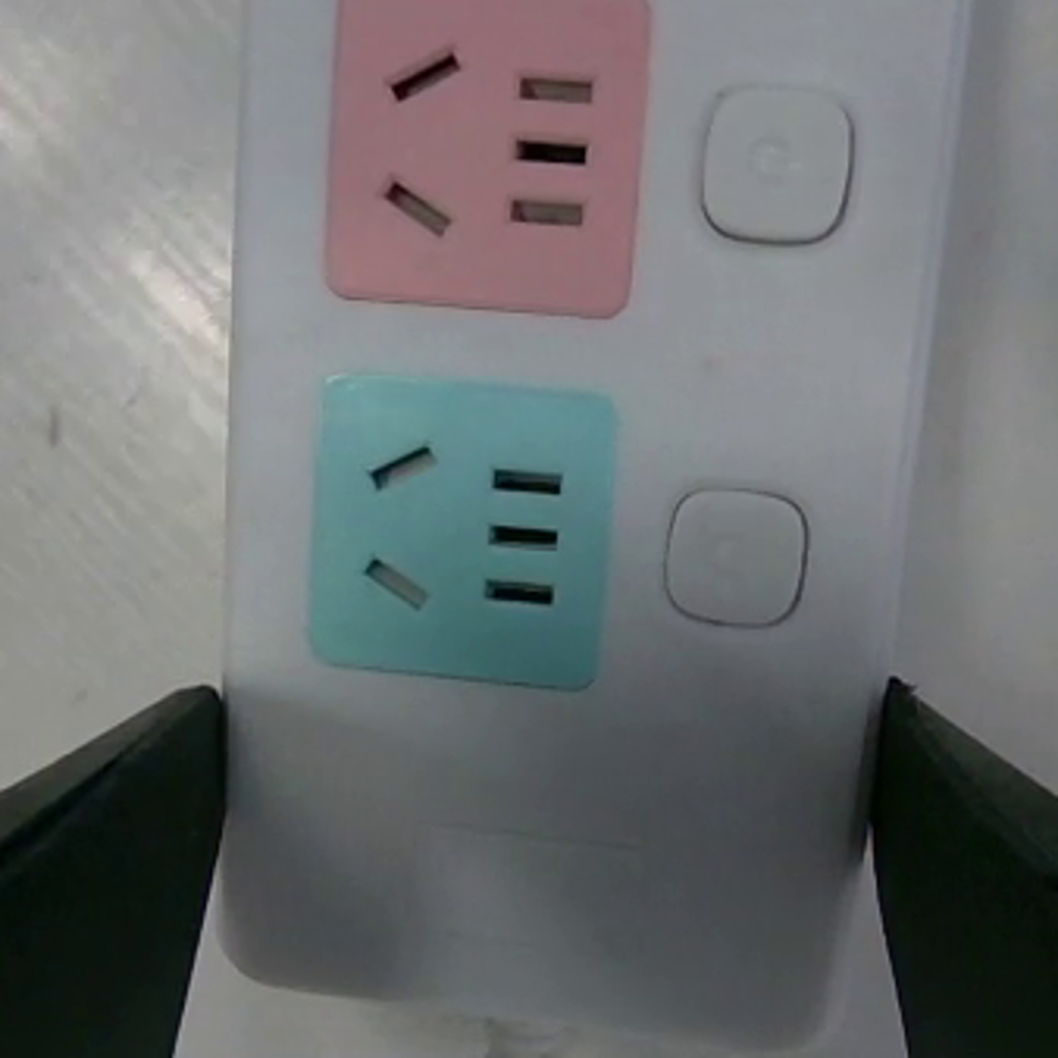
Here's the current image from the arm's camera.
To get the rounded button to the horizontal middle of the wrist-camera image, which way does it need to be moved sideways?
Left.

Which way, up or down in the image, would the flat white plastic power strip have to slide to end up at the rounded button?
Up.

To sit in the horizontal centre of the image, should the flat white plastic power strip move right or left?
Left.

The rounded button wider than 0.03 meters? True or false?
False.

